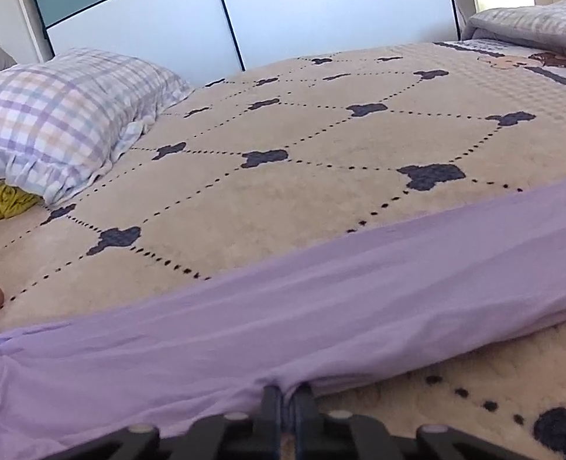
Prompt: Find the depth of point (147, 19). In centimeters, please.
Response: 150.8 cm

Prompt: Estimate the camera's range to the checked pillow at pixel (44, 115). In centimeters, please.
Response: 64.1 cm

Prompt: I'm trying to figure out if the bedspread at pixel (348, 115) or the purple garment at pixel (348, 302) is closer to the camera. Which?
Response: the purple garment

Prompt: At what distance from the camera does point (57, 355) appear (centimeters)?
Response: 23.7 cm

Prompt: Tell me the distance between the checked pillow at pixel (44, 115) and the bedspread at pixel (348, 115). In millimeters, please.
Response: 491 mm

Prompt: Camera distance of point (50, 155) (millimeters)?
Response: 631 mm

